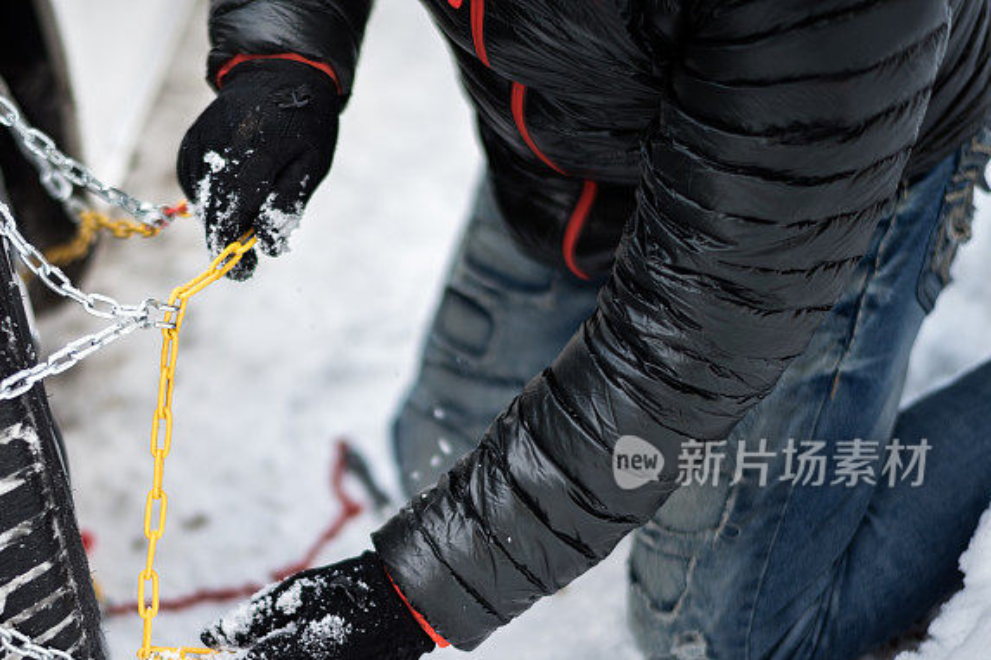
the black glove at pixel (315,645) compared to the red cord on snow at pixel (277,574), nearer	black glove
Distance (the jacket cuff at pixel (431,586), the red cord on snow at pixel (277,574)) (millimetres)	395
the yellow plastic chain at pixel (163,503) z-depth (millimetres)	969
the jacket cuff at pixel (431,586) depth estimate (millimetres)	971
